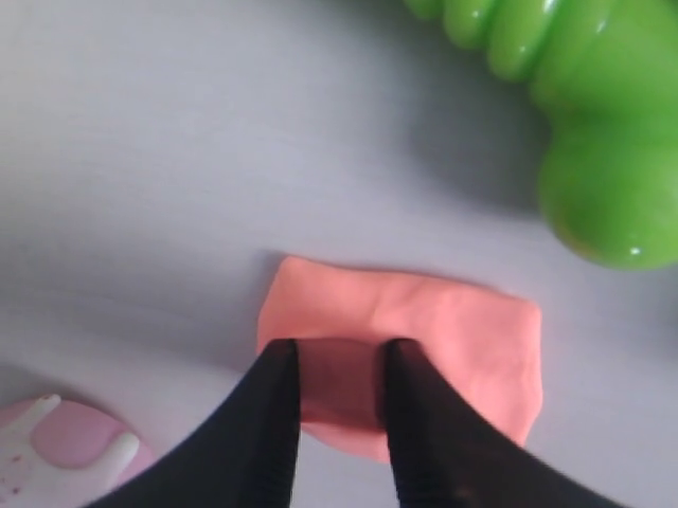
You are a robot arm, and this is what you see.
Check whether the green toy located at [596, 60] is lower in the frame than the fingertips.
No
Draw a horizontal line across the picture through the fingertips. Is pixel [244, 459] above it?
No
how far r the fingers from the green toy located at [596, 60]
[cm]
Approx. 8.1 centimetres
